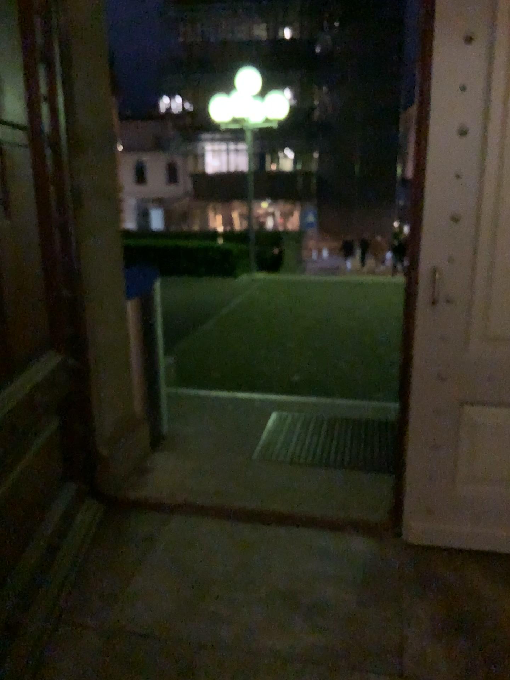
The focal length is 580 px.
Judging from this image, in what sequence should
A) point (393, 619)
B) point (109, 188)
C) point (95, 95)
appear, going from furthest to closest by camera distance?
point (109, 188) > point (95, 95) > point (393, 619)

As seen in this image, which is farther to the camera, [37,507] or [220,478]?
[220,478]

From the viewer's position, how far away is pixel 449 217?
2146mm

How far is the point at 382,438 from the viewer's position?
11.3 feet

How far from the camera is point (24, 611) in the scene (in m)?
1.96

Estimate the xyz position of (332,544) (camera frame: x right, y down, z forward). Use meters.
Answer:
(0.33, 0.91, 2.46)

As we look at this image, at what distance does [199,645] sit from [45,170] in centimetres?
180

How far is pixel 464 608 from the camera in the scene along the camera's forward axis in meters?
2.10

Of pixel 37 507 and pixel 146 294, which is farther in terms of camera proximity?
pixel 146 294

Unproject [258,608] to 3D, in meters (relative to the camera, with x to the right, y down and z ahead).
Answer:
(0.01, 1.00, 2.10)

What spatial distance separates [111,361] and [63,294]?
635 millimetres

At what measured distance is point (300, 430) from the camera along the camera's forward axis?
3.58 meters

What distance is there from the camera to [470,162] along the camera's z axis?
210 centimetres

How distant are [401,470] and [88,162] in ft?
6.38

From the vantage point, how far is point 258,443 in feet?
11.2

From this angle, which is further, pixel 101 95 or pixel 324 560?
pixel 101 95

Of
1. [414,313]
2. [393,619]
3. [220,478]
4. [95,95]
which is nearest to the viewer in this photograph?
[393,619]

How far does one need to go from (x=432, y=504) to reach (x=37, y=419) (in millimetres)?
1629

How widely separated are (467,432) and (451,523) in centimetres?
41

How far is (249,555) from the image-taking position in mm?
2404

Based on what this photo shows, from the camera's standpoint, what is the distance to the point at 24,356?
195 cm

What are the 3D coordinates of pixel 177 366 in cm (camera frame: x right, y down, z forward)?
(-64, 29, 483)

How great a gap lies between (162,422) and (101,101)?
1.92 metres
